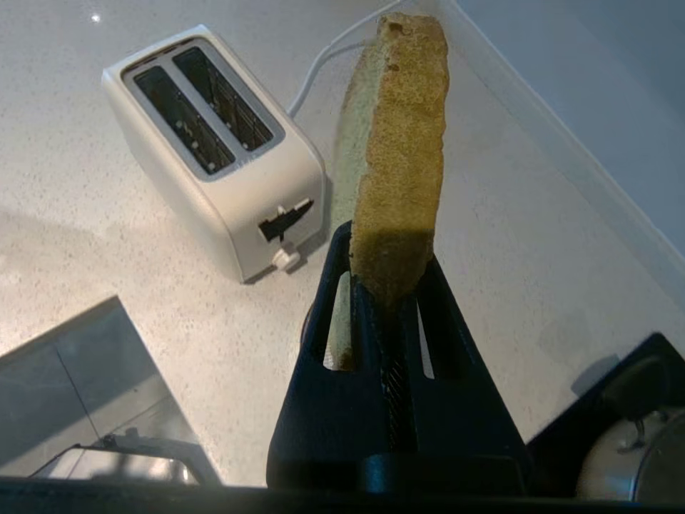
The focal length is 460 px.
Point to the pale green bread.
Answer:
(399, 143)

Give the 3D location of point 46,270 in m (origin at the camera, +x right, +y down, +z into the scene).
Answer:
(-0.334, 0.015, 0.510)

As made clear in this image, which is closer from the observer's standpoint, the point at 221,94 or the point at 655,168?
the point at 221,94

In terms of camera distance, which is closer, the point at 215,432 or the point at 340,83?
the point at 215,432

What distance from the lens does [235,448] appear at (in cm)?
47.7

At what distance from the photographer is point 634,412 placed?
0.42m

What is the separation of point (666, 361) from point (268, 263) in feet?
1.66

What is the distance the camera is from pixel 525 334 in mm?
567

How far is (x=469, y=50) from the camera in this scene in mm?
696

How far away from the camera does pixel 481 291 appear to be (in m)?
0.58

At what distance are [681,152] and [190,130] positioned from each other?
53.7 cm

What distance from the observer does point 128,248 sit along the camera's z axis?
53.3 cm

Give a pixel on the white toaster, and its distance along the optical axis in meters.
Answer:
[217,145], 0.415 meters

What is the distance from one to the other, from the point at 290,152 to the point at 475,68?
425 millimetres

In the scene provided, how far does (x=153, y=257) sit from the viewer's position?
534 millimetres

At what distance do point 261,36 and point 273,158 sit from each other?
0.35 m

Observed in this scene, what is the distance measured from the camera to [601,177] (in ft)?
2.04

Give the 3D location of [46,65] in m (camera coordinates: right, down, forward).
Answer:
(-0.395, -0.255, 0.600)

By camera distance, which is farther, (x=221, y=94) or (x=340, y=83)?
(x=340, y=83)
